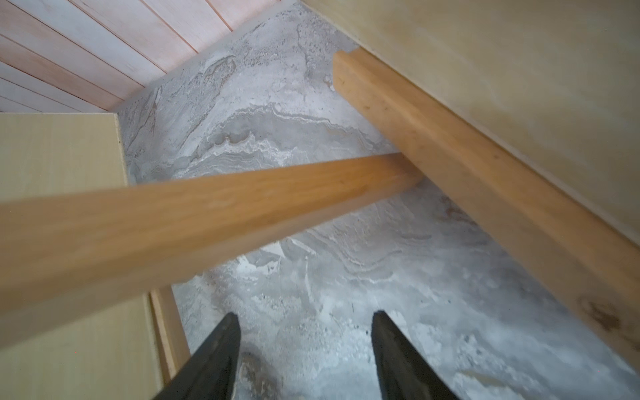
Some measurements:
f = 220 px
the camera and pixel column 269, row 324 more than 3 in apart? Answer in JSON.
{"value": true}
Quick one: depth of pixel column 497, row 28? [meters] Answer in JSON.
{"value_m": 0.067}
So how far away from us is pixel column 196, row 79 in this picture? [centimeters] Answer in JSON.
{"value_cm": 28.8}
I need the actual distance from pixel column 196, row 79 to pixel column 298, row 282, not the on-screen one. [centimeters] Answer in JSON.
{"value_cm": 27.0}
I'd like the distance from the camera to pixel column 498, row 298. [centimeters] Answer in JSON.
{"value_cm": 11.6}
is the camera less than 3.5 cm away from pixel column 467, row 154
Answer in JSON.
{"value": false}
